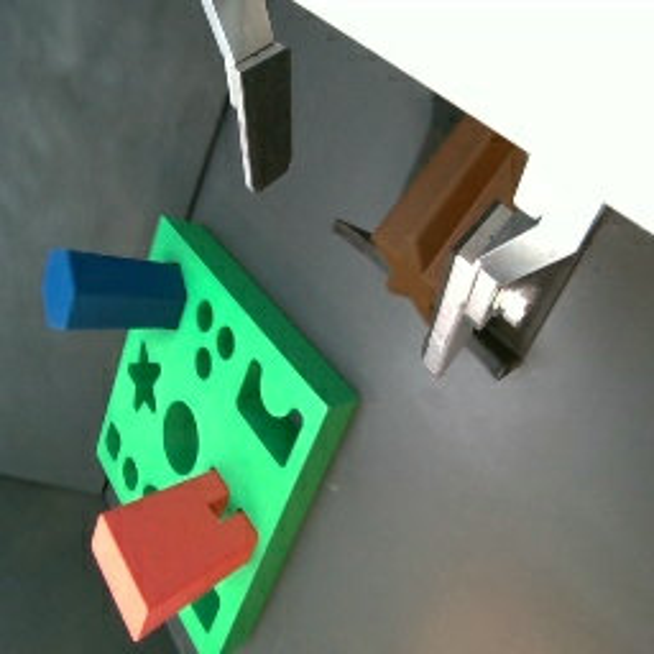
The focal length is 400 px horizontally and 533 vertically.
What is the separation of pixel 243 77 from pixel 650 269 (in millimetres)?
239

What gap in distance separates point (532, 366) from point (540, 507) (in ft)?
0.226

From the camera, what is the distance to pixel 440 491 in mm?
294

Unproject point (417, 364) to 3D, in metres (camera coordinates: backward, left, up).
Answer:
(-0.303, -0.075, -0.019)

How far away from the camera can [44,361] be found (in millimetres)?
460

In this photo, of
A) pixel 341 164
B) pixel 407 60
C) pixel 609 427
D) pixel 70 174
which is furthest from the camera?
pixel 70 174

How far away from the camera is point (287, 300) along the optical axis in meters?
0.369

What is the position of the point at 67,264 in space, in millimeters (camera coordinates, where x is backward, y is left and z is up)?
(-291, 185, 36)

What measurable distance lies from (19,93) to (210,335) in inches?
9.93

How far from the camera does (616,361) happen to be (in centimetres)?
23.6

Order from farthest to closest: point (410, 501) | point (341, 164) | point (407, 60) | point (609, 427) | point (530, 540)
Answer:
point (341, 164) → point (410, 501) → point (530, 540) → point (609, 427) → point (407, 60)

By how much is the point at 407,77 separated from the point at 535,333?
171 millimetres

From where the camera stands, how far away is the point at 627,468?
234mm

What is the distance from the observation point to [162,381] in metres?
0.391

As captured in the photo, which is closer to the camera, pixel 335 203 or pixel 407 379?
pixel 407 379

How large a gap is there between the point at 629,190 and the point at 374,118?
282 mm

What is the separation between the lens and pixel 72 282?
288mm

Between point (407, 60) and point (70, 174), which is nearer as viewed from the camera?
point (407, 60)

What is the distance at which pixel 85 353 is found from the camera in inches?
18.36

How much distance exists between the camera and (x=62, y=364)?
0.465m

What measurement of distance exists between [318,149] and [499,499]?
0.253m

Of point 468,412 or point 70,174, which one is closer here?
point 468,412

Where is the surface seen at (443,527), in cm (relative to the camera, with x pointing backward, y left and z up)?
(-29.3, -9.1, -10.9)
